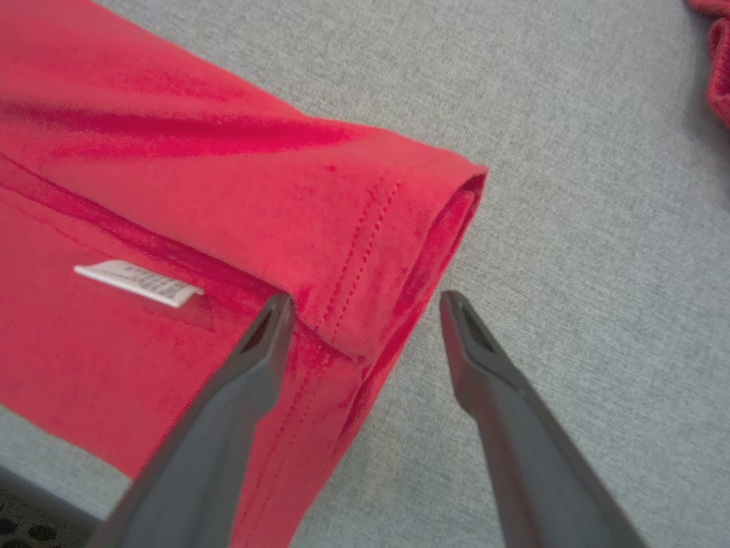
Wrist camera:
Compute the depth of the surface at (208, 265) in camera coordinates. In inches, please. 5.0 in
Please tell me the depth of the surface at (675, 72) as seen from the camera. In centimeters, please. 18.1 cm
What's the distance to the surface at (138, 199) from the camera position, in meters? 0.120 m
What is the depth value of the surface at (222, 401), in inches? 2.8 in
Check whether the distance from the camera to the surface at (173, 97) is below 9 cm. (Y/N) N
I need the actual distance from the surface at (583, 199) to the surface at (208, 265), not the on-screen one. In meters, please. 0.152 m
